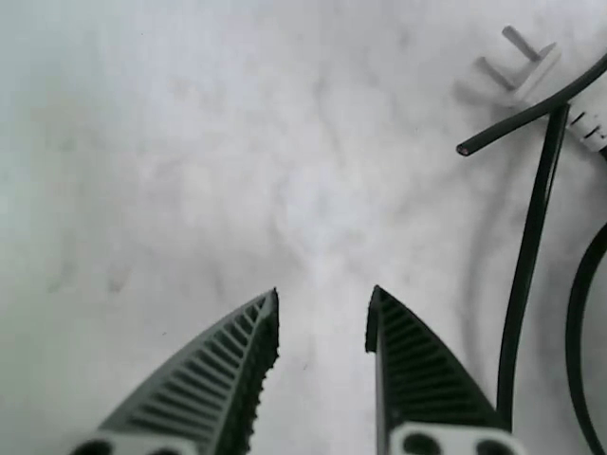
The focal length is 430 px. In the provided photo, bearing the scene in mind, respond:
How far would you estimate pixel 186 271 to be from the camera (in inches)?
6.15

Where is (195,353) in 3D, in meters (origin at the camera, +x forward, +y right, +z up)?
(0.099, -0.022, -0.030)

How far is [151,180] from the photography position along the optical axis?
0.16 metres

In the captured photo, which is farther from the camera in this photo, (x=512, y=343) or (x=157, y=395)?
(x=512, y=343)

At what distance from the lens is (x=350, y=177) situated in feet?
0.48

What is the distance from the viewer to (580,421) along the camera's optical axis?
142 mm

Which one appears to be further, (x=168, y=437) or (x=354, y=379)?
(x=354, y=379)

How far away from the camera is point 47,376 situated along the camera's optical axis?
0.17 metres

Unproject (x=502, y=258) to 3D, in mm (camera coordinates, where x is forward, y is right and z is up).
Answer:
(142, 68, -12)

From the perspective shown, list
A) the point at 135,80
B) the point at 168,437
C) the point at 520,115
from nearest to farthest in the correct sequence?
the point at 168,437, the point at 520,115, the point at 135,80

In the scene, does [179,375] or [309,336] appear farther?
[309,336]

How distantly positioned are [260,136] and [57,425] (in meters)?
0.13

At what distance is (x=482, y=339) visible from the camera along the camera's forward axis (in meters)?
0.14

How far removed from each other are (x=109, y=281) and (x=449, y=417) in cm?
12.6

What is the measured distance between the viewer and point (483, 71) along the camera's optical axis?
0.14m

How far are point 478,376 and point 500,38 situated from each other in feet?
0.36

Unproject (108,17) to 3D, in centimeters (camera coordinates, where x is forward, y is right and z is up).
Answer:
(15.7, -6.7, 7.4)

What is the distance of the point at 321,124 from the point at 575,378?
12.0 centimetres

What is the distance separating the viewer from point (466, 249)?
143 mm

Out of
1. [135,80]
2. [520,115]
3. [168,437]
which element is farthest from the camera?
[135,80]

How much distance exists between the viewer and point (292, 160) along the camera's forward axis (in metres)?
0.15

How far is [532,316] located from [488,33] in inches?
3.67

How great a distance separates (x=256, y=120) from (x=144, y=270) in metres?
0.07
